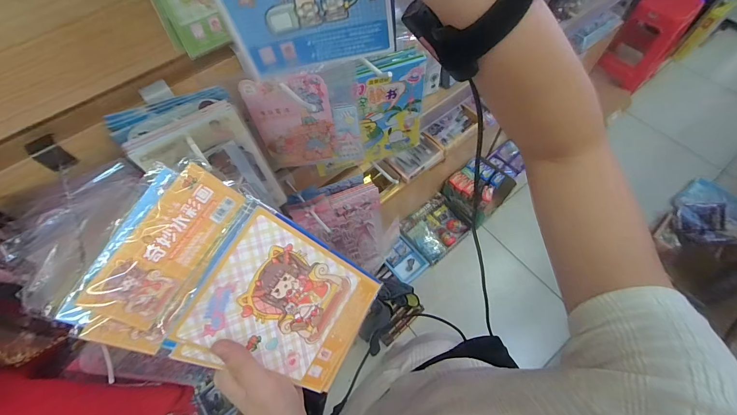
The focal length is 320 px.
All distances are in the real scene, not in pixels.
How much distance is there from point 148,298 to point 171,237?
0.042 metres

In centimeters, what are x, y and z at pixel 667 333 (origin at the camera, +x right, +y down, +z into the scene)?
(18.4, 7.7, 19.8)

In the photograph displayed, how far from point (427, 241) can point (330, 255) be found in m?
1.334

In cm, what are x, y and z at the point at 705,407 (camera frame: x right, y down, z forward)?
(18.1, 10.7, 17.3)

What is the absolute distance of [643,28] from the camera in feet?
6.625

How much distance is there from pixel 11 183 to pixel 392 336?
3.911 ft

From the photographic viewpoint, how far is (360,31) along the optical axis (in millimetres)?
230

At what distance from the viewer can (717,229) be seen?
1480 mm

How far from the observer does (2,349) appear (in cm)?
36.5

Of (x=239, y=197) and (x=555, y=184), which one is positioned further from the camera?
(x=555, y=184)

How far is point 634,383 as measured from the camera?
191 mm

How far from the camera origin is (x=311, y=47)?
0.235m

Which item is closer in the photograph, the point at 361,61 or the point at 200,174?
the point at 200,174

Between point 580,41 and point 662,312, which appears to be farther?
point 580,41

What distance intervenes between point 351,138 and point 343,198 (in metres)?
0.151

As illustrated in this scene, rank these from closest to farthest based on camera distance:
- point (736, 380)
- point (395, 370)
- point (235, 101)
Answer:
point (736, 380), point (235, 101), point (395, 370)

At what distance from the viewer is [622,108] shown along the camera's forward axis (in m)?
2.140

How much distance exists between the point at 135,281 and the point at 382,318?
1169 millimetres

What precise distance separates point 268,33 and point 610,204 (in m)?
0.280

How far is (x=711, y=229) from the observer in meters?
1.491

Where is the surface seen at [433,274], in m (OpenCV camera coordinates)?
(0.315, 0.322, 1.550)

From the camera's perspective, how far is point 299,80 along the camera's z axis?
0.353 m

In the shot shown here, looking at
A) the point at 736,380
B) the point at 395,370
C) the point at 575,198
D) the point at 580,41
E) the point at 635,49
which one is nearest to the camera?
the point at 736,380
